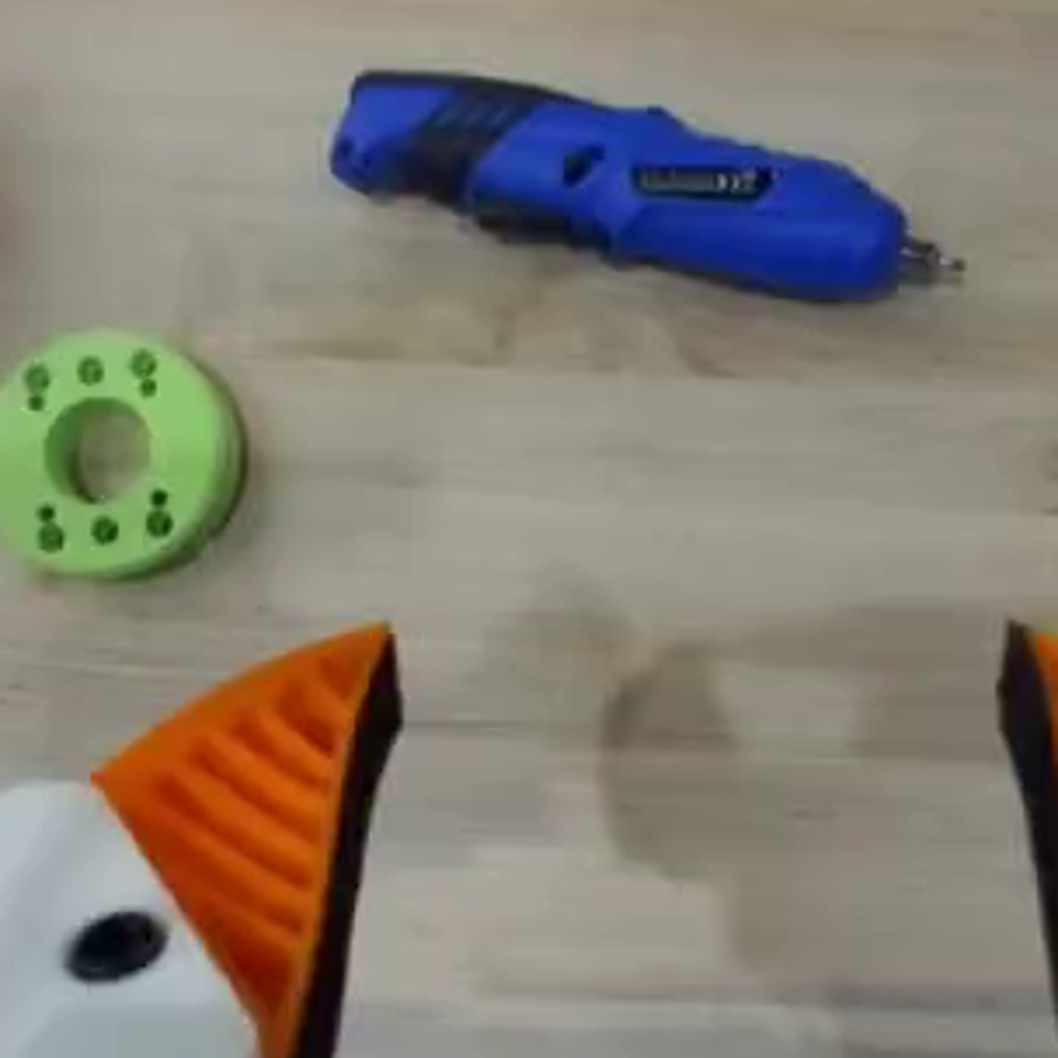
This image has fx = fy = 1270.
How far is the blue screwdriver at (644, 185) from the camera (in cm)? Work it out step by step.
Physical size: about 22.0 cm
Edges: (341, 122), (937, 247)
Size in pixels = sqrt((937 - 341)^2 + (247 - 122)^2) = 609 px
Distance from the camera = focal length * physical size / size in pixels = 1270 * 22.0 / 609 = 45.9 cm
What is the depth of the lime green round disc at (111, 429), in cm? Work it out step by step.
Physical size: about 8.7 cm
Edges: (111, 332), (111, 575)
Size in pixels = 575 - 332 = 243 px
Distance from the camera = focal length * physical size / size in pixels = 1270 * 8.7 / 243 = 45.5 cm
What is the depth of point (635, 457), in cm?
47.3
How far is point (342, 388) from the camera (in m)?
0.475
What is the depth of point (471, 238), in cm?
47.9
